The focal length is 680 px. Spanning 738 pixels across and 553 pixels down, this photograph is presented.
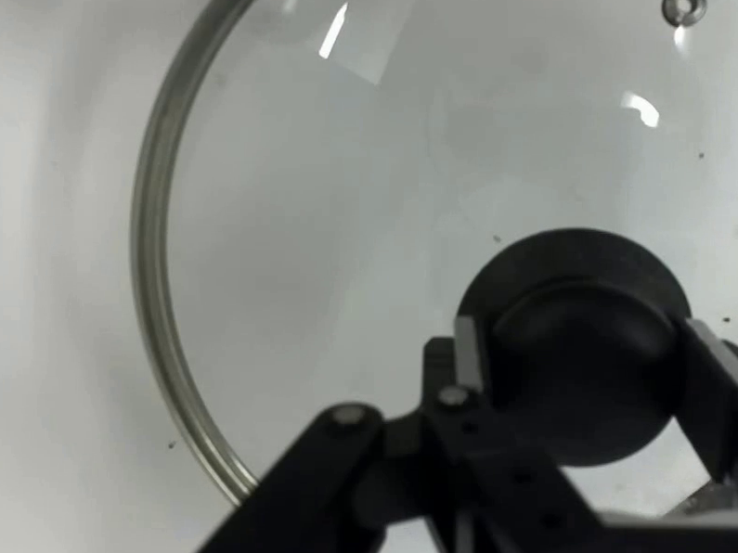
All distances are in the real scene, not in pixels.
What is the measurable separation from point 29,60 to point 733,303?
0.291 meters

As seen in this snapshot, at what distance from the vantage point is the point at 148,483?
31.7cm

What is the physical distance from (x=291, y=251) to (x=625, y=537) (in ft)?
0.670

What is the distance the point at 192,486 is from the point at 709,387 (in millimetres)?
245

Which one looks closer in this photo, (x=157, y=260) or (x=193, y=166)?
(x=157, y=260)

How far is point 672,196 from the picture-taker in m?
0.265

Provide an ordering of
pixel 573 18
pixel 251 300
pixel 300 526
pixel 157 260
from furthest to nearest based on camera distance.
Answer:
pixel 251 300 → pixel 573 18 → pixel 157 260 → pixel 300 526

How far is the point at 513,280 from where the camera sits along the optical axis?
15.8cm

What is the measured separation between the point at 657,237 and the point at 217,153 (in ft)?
0.582

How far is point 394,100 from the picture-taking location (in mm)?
252

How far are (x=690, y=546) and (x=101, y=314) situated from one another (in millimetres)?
253

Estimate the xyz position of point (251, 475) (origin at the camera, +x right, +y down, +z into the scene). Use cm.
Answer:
(-3.8, 6.6, 23.1)

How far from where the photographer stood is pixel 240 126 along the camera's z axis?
25.9 cm

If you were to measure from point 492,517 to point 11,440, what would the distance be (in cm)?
28.1

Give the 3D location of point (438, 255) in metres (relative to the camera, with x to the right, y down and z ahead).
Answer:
(0.028, -0.008, 0.275)

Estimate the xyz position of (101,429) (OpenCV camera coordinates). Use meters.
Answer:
(-0.114, 0.066, 0.308)

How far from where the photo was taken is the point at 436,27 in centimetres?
24.3

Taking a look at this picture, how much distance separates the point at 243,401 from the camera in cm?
30.1

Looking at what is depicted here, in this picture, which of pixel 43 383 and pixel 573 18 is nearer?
pixel 573 18

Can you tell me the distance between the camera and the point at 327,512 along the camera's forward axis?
0.315 ft

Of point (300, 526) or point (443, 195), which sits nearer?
point (300, 526)

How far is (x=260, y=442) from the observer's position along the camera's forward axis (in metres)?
0.307

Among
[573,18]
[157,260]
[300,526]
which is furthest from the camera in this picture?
[573,18]
